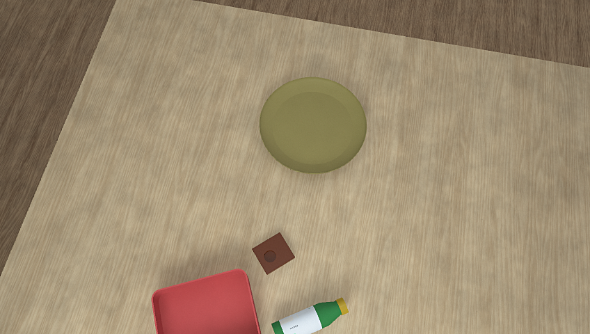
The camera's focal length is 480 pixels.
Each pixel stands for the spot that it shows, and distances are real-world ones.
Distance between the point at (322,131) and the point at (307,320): 15.6 inches
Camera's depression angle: 69 degrees
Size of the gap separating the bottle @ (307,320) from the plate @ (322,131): 9.8 inches
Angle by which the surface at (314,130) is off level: 0 degrees
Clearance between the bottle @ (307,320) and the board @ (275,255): 3.5 inches
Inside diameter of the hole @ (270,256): 0.9 inches
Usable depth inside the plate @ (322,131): 0.7 inches
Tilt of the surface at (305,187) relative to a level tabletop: 0 degrees
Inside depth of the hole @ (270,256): 0.3 inches
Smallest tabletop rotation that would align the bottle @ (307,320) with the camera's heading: 66 degrees
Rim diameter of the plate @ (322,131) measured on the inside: 9.0 inches
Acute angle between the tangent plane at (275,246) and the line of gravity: 90 degrees
